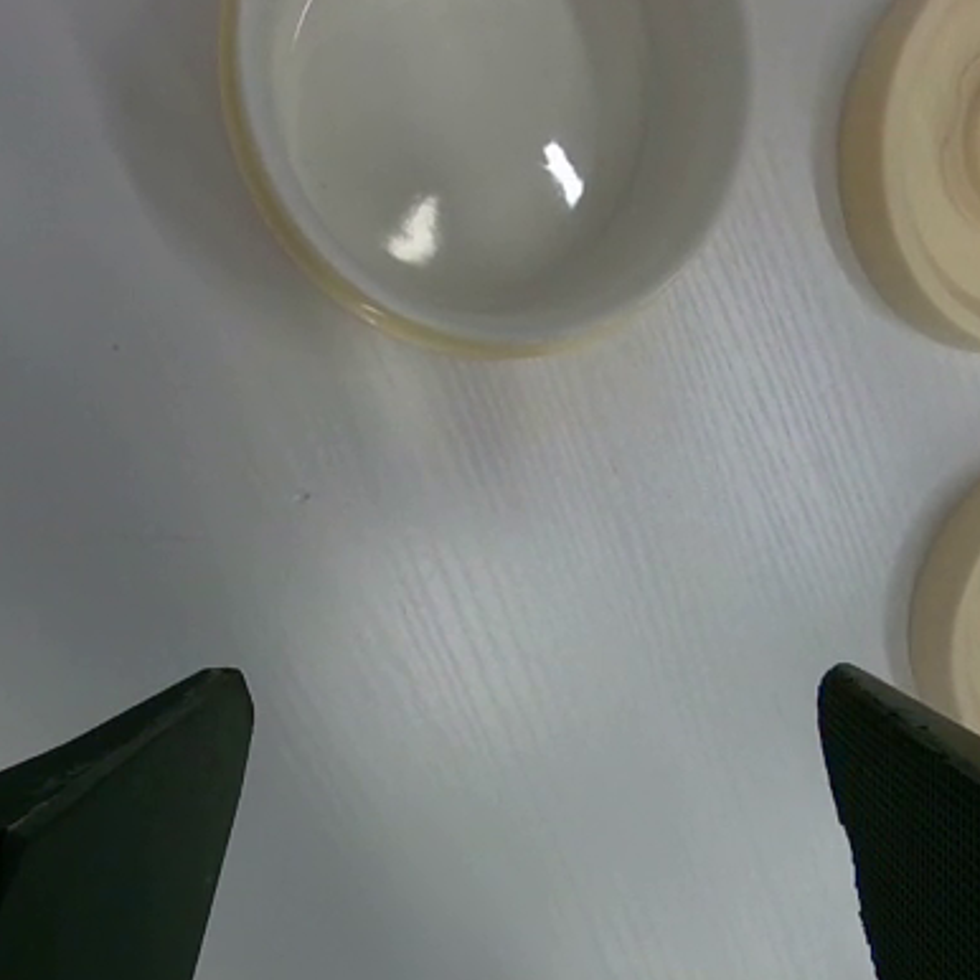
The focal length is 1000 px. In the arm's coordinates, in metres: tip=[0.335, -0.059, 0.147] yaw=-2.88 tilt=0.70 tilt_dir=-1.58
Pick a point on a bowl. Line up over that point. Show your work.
Bowl: pixel (491, 143)
Spot straight below the gripper: (426, 544)
Error right in the image ≈ 0.017 m
Error up in the image ≈ 0.103 m
Image right, in the arm's axes = (cos(yaw), sin(yaw)) = (cos(-2.88), sin(-2.88)) = (-0.966, -0.259)
Image up, in the arm's axes = (-sin(yaw), cos(yaw)) = (0.259, -0.966)
Move = error right · image right + error up · image up = 0.017 · (-0.966, -0.259) + 0.103 · (0.259, -0.966) = (0.010, -0.104) m
Goal = tip + move = (0.335, -0.059) + (0.010, -0.104) = (0.345, -0.163) m
Length of the move = √(0.010² + (-0.104)²) = 0.104 m
Lined up already (within 0.02 m)? 0.104 ≥ 0.02, so no
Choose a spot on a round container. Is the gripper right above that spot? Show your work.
Round container: pixel (966, 67)
Spot straight below the gripper: (426, 544)
Error right in the image ≈ 0.148 m
Error up in the image ≈ 0.126 m
Image right, in the arm's axes = (cos(yaw), sin(yaw)) = (cos(-2.88), sin(-2.88)) = (-0.966, -0.259)
Image up, in the arm's axes = (-sin(yaw), cos(yaw)) = (0.259, -0.966)
Move = error right · image right + error up · image up = 0.148 · (-0.966, -0.259) + 0.126 · (0.259, -0.966) = (-0.110, -0.160) m
Goal = tip + move = (0.335, -0.059) + (-0.110, -0.160) = (0.225, -0.219) m
Length of the move = √((-0.110)² + (-0.160)²) = 0.194 m
Lined up (within 0.02 m)? 0.194 ≥ 0.02, so no
